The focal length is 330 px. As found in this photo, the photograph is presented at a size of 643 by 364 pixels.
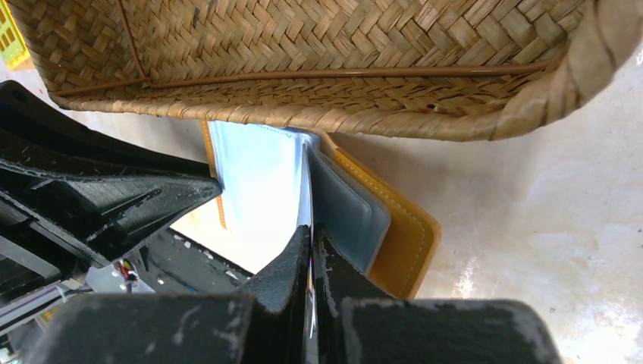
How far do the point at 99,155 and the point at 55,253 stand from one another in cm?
6.2

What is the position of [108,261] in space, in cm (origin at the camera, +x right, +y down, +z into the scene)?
(-13.0, 4.7, 19.7)

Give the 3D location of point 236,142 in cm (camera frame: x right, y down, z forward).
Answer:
(-5.1, -2.5, 19.6)

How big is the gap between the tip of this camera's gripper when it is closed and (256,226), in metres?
0.086

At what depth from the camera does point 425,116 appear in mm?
62

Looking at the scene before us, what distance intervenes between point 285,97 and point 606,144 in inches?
4.03

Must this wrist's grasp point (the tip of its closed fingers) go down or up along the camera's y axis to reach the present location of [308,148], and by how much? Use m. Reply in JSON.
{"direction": "up", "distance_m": 0.037}

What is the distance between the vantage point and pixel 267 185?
19.8cm

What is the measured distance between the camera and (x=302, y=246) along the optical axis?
111 mm

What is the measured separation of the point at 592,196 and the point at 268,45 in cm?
14.0

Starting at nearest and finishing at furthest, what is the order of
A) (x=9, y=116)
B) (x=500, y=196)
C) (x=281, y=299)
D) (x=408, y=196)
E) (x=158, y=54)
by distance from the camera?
(x=281, y=299), (x=500, y=196), (x=408, y=196), (x=9, y=116), (x=158, y=54)

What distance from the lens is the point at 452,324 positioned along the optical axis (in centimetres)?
3.2

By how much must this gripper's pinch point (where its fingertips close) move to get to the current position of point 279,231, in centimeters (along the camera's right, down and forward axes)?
(-2.3, 1.0, 6.2)

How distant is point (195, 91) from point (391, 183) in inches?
4.77

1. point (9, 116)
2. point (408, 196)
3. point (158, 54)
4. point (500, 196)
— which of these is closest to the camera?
point (500, 196)

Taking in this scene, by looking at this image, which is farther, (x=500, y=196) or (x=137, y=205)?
(x=137, y=205)

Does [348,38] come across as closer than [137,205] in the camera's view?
Yes

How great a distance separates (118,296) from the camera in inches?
1.31

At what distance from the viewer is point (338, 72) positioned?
0.428ft

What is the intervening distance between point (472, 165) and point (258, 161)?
0.118 m

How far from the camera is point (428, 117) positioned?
0.061m

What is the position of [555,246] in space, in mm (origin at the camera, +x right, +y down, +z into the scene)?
(82, 22, 114)

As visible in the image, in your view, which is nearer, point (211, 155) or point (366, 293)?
point (366, 293)

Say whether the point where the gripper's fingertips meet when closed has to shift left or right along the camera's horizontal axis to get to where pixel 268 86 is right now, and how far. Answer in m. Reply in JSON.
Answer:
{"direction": "left", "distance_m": 0.020}

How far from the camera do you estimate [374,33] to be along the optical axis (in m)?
0.120

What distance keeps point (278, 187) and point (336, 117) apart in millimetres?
125

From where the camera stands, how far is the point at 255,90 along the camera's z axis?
0.145 metres
